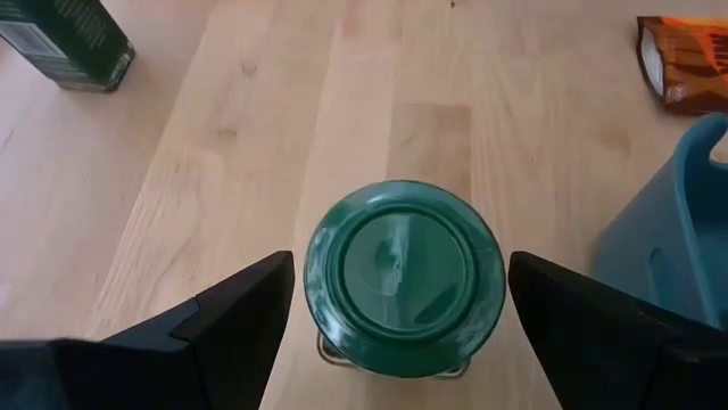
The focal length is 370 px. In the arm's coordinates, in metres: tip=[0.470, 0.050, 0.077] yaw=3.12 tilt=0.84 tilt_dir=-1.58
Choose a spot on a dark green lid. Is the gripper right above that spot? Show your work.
Dark green lid: pixel (404, 271)
Going straight down, the gripper lands at: (401, 272)
Offset right in the image ≈ -0.002 m
Offset up in the image ≈ -0.009 m
Image right, in the arm's axes = (cos(yaw), sin(yaw)) = (cos(3.12), sin(3.12)) = (-1.000, 0.022)
Image up, in the arm's axes = (-sin(yaw), cos(yaw)) = (-0.022, -1.000)
Move = offset right × image right + offset up × image up = -0.002 × (-1.000, 0.022) + (-0.009) × (-0.022, -1.000) = (0.002, 0.009) m
Target = tip + move = (0.470, 0.050) + (0.002, 0.009) = (0.472, 0.059) m
Distance to move = √(0.002² + 0.009²) = 0.009 m
Lined up (within 0.02 m)? 0.009 < 0.02, so yes
